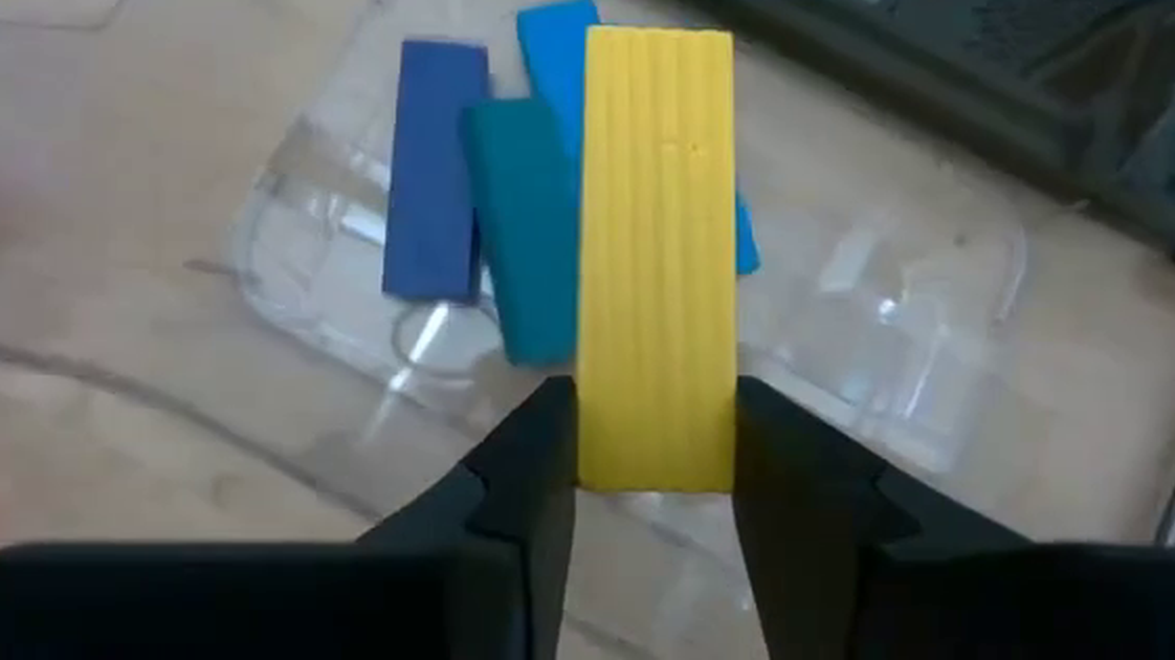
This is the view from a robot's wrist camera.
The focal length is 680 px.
Query: If the picture were rotated 90 degrees clockwise, would the blue block at (432, 273) appear below or above the long yellow plastic bar at (656, 367)?
A. below
B. above
Result: B
Query: If the blue block at (432, 273) is to end up where the long yellow plastic bar at (656, 367) is now, must it go left or right in the camera view?
A. left
B. right
Result: B
Query: A rope from the camera is just long enough to reach the long yellow plastic bar at (656, 367). Would it reach the blue block at (432, 273) too?
A. no
B. yes
Result: A
